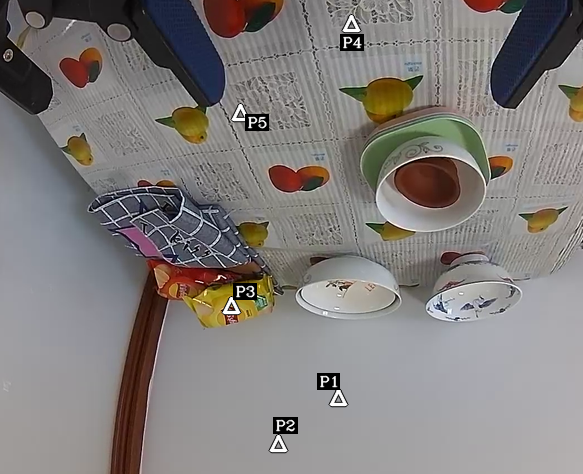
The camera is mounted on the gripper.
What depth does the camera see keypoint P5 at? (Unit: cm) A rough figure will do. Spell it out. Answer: thirty-nine centimetres
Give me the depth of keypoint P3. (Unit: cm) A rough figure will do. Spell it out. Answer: sixty-nine centimetres
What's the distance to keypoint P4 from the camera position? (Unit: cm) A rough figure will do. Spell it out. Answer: twenty-seven centimetres
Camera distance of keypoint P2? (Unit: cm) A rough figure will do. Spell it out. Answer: sixty-three centimetres
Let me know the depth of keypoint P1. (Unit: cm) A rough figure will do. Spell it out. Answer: sixty-four centimetres
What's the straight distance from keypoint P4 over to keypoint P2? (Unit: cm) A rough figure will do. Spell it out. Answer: seventy-three centimetres
